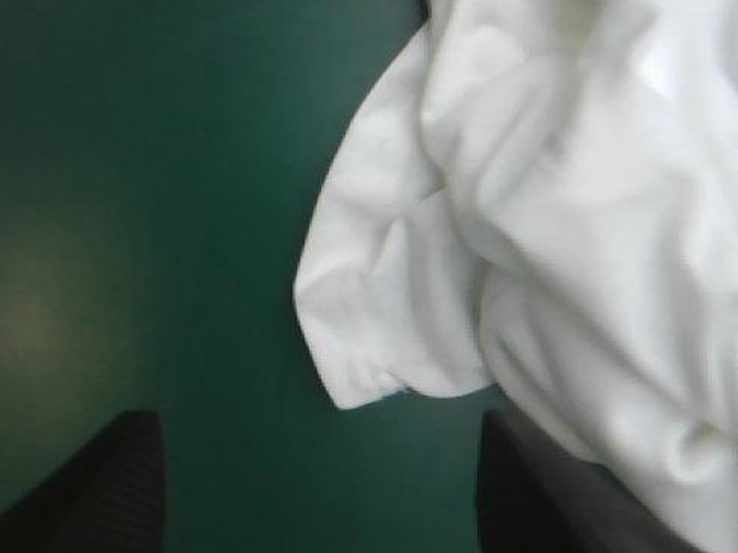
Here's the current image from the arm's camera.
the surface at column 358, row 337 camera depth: 25 centimeters
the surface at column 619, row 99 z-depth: 21 centimeters
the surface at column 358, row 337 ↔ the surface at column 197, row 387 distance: 6 centimeters
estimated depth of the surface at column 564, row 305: 21 centimeters
